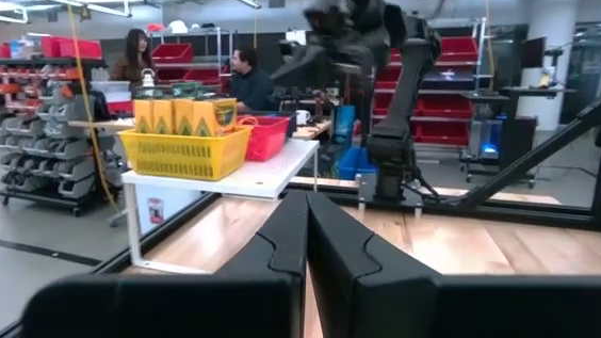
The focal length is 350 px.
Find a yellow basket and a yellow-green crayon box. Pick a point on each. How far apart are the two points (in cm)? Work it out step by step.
Yellow basket: pixel (204, 158), depth ≈ 41.7 cm
Yellow-green crayon box: pixel (215, 110), depth ≈ 42.2 cm
Difference across the image ≈ 6.0 cm
Depth difference = 42.2 - 41.7 = 0.5 cm
Total distance = √(difference across the image² + depth difference²) = √(6.0² + 0.5²) = 6.0 cm
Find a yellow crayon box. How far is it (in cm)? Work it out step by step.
Position in the image: (155, 121)
Opposite edges: (153, 99), (153, 132)
Span in the image = 132 - 99 = 33 px
True span ≈ 4.2 cm
Depth = focal length × true span / span in the image = 350 × 4.2 / 33 = 44.5 cm
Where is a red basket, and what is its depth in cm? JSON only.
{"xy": [275, 128], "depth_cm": 54.3}
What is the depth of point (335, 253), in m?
0.070
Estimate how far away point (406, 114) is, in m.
0.686
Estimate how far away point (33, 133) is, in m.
2.680
